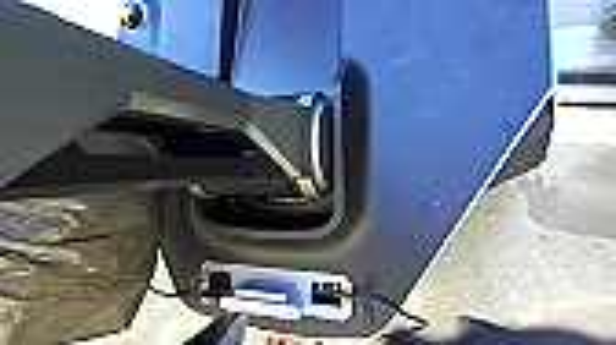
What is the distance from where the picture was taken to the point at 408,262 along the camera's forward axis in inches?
14.57

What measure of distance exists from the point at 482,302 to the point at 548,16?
1.655 ft

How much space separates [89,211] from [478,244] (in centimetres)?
61.5

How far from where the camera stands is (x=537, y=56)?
34.1 centimetres

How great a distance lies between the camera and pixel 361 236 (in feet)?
1.261

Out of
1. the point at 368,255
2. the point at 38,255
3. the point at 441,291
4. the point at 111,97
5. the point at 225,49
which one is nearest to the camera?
the point at 111,97

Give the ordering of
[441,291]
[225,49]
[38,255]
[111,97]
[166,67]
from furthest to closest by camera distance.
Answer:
[441,291]
[225,49]
[38,255]
[166,67]
[111,97]

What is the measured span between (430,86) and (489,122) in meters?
0.074

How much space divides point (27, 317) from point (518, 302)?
2.353 feet

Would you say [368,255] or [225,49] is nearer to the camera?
[368,255]

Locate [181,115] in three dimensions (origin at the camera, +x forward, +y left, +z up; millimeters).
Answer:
(200, 76, 34)

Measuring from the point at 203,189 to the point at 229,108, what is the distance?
194 millimetres

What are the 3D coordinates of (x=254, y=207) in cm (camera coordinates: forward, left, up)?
(45.6, 7.2, -4.8)

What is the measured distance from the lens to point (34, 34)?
12.6 cm

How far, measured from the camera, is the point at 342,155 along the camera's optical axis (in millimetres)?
369

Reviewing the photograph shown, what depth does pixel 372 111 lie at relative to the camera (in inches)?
15.38

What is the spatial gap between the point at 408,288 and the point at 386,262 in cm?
3.6

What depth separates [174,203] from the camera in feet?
1.614

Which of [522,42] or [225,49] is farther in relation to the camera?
[225,49]

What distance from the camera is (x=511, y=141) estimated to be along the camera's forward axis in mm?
341

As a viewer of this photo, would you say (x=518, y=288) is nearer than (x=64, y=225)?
No

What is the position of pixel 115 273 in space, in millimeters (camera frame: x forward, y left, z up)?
(368, 213, -113)

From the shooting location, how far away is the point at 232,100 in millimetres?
246
